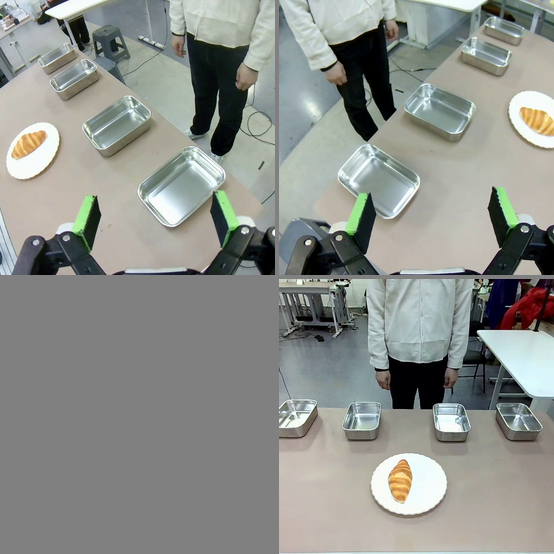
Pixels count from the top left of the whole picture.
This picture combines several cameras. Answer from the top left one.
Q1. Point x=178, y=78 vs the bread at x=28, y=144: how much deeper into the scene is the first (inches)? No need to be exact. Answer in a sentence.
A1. The gap is 58 inches.

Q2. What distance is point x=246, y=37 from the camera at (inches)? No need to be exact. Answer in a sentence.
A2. That's 25 inches.

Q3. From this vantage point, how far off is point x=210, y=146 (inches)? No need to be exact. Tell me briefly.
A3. 56 inches.

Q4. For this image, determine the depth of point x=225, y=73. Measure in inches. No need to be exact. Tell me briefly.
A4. 33 inches from the camera.

